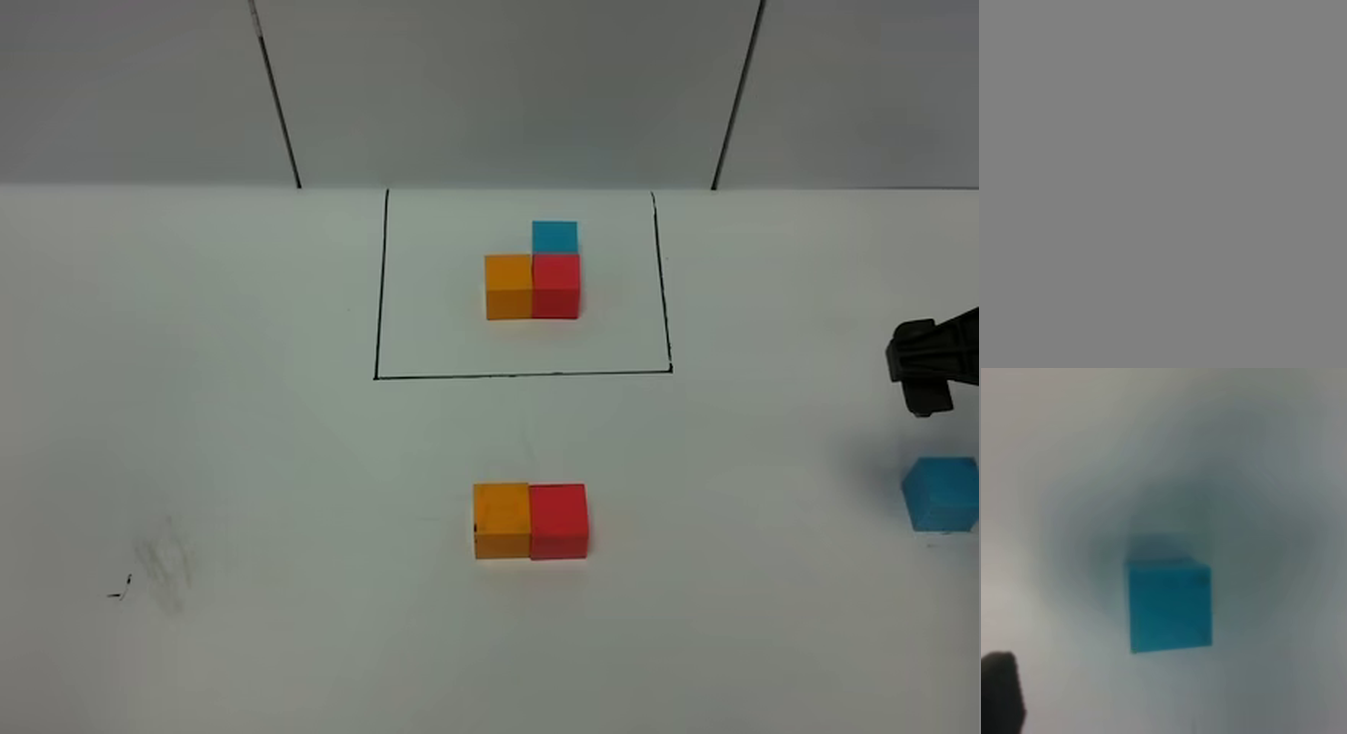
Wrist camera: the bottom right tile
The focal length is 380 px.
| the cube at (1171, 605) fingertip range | 10.3 cm. |
